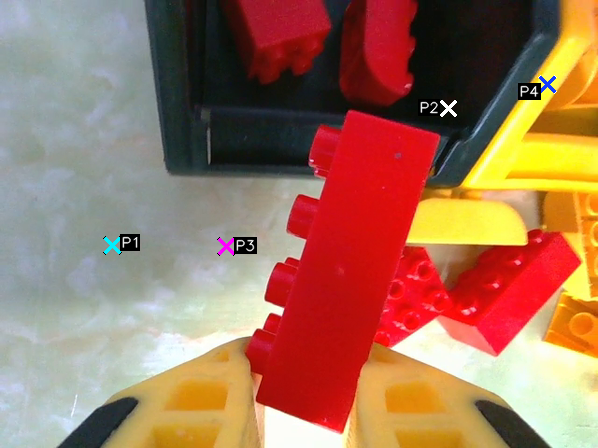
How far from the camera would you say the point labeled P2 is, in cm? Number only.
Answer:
14.9
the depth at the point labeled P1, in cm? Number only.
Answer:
15.3
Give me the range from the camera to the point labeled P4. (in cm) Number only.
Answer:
12.3
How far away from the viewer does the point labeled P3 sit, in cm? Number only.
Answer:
16.4
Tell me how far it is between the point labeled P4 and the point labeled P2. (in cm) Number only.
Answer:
3.5
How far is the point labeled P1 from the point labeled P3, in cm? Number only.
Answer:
4.7
